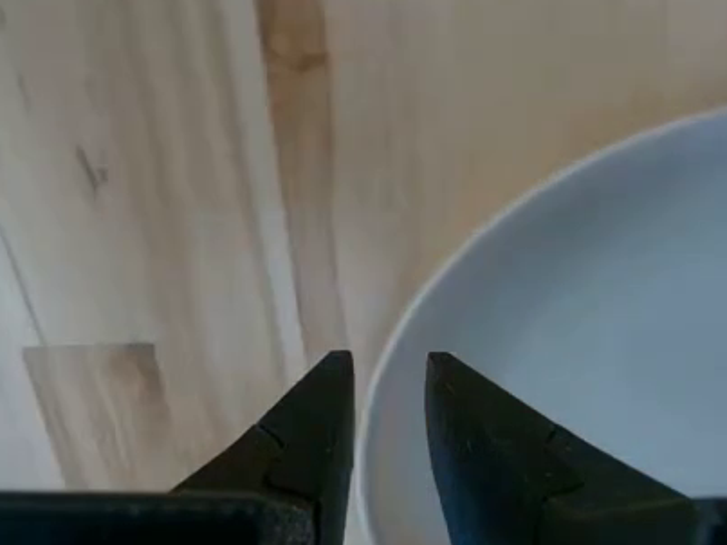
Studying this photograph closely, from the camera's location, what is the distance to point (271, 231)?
15.4 centimetres

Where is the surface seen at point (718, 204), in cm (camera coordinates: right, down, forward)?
(8.4, -1.6, 14.1)

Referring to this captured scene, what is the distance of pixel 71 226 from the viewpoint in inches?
6.26

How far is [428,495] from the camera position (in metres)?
0.178

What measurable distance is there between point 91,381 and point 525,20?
15.6 cm

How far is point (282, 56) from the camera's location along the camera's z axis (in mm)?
139

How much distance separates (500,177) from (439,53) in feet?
0.107

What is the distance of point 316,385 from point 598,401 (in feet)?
0.342

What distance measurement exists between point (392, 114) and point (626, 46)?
0.054 m

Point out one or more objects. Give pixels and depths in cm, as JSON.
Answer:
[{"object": "grey-beige plate", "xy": [664, 345], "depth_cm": 15.4}]

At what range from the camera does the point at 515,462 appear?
6.7 centimetres

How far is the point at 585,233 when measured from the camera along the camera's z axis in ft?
0.468

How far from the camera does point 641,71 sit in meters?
0.132

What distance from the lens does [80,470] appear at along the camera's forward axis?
189 mm

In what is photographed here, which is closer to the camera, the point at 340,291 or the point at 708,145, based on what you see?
the point at 708,145

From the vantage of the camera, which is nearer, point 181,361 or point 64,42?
point 64,42

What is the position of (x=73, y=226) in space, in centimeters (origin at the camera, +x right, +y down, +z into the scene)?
(-8.1, -1.3, 15.9)
